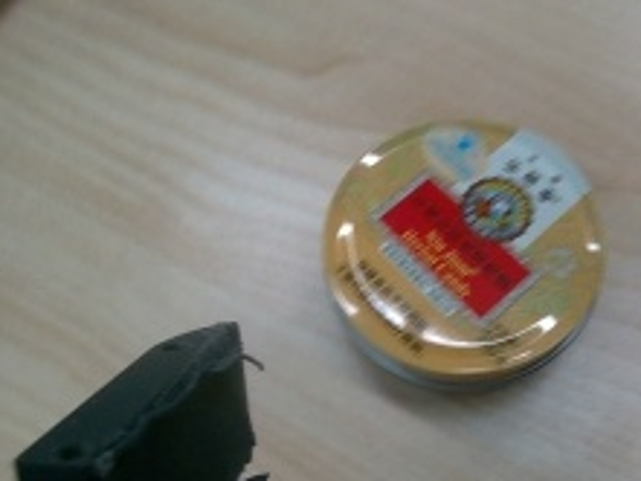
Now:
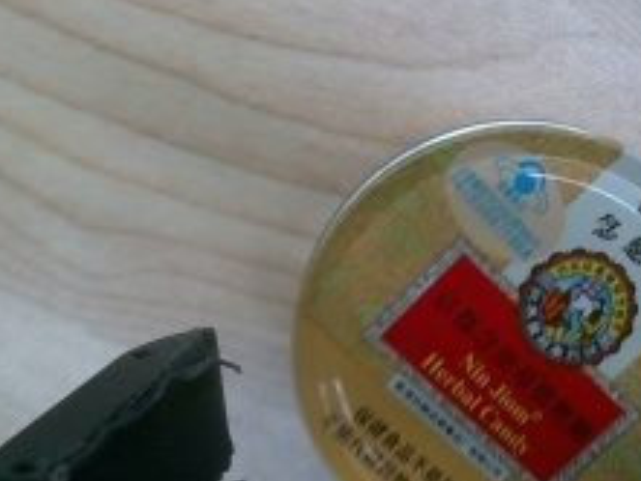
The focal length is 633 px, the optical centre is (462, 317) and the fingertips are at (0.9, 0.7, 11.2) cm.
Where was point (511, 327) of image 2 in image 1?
[457, 217]
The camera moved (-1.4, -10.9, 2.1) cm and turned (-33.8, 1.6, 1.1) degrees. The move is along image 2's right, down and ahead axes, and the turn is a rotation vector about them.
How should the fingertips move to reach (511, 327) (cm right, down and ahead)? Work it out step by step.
Same point in image 1: (457, 217)
Lens distortion: small
Without the rotation = (457, 217) rotated by (33.8, -1.6, -1.1) degrees = (427, -269)
Parallax in y = -269 − 327 = -596 px
Pixels from centre = -269 − 317 = -586 px
Depth = (focal length × move down − pixels from centre × move ahead) ÷ parallax = (633 × (-10.9) − (-586) × 2.1) ÷ (-596) = (-6899.7 − (-1230.6)) ÷ (-596) = -5669.1 ÷ (-596) = 9.5 cm
Right of the camera = (x − centre x) × depth ÷ focal length = (511 − 462) × 9.5 ÷ 633 = 0.7 cm
Down from the camera = (y − centre y) × depth ÷ focal length = (327 − 317) × 9.5 ÷ 633 = 0.2 cm
From the fingertips = (right, down, depth) − fingertips = (0.7, 0.2, 9.5) − (0.9, 0.7, 11.2) = (-0.2, -0.5, -1.7) cm
Would the fingertips close on that exact spot? maybe
